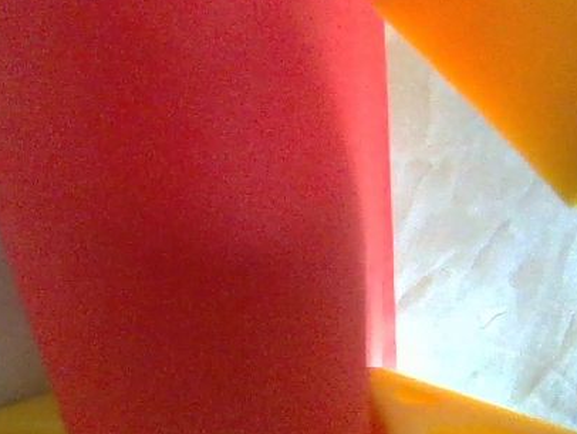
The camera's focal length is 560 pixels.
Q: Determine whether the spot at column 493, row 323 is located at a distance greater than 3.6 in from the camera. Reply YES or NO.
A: YES
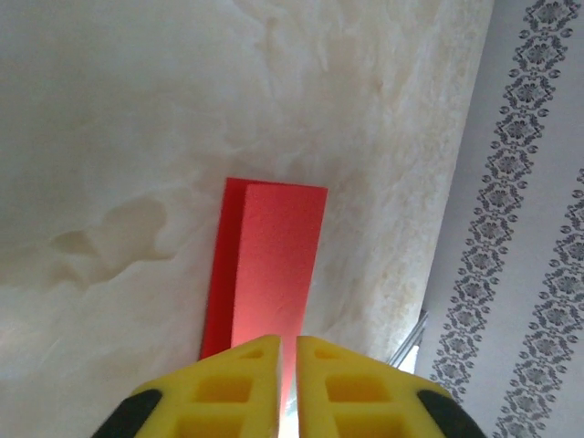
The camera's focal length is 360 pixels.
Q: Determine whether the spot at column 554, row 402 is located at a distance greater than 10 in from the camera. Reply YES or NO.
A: YES
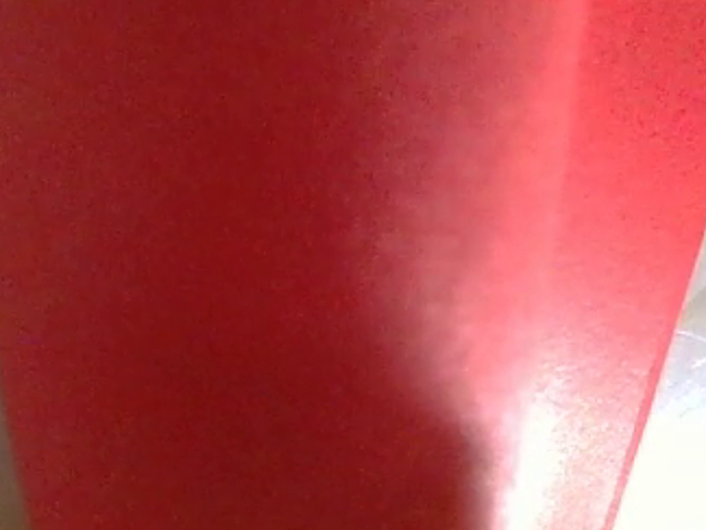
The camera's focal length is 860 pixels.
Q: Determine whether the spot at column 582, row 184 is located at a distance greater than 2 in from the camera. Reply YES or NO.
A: YES
